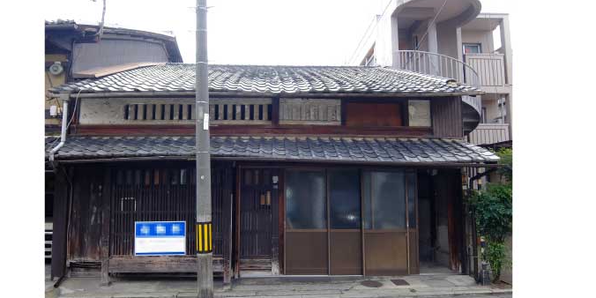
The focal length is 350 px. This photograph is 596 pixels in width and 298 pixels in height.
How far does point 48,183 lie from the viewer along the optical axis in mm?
9959

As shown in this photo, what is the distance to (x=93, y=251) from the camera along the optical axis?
8.55 meters

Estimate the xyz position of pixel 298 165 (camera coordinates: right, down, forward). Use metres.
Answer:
(0.01, 0.42, 9.12)

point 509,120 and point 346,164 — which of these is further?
point 509,120

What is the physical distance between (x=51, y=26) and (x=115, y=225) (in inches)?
267

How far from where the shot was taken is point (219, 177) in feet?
28.2

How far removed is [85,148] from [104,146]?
1.36 ft

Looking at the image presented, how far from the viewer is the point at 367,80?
11.1 meters

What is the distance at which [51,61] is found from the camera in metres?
11.1

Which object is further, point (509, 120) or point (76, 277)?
point (509, 120)

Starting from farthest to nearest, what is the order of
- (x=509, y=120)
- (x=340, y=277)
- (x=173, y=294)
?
(x=509, y=120) → (x=340, y=277) → (x=173, y=294)

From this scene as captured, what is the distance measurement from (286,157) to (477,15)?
13493 mm

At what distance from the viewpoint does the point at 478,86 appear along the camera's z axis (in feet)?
50.7

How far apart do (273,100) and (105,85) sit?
14.7 ft

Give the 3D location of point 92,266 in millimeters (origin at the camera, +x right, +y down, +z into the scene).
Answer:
(-5200, 2975, 8563)

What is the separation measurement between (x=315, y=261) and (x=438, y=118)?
200 inches

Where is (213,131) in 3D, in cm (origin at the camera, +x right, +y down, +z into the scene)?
(-221, -45, 913)

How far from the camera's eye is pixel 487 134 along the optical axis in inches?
664

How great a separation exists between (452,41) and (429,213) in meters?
9.49

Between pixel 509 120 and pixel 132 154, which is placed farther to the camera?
pixel 509 120

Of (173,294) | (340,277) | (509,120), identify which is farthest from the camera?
(509,120)

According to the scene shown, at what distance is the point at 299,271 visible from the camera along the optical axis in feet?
29.3

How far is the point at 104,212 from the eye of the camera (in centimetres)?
827
